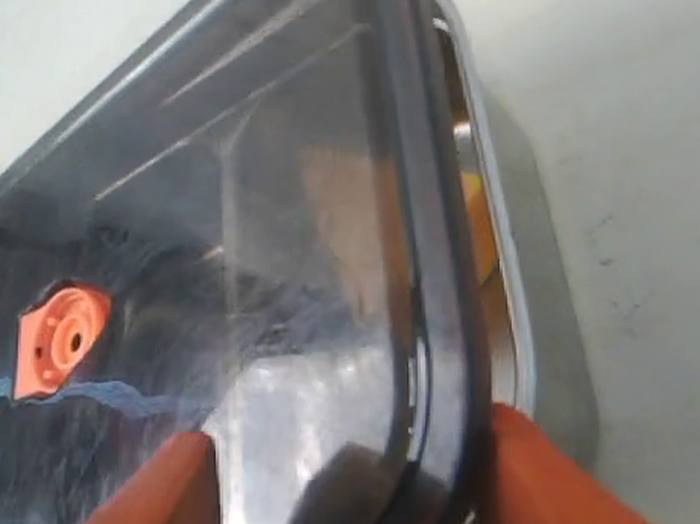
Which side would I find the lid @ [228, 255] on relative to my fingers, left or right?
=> left
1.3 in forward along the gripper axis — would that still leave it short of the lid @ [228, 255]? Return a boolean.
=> true
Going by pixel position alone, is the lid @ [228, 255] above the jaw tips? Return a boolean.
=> true
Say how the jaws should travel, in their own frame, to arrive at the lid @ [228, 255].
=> 1.1 in left, 0.8 in up, 2.3 in forward
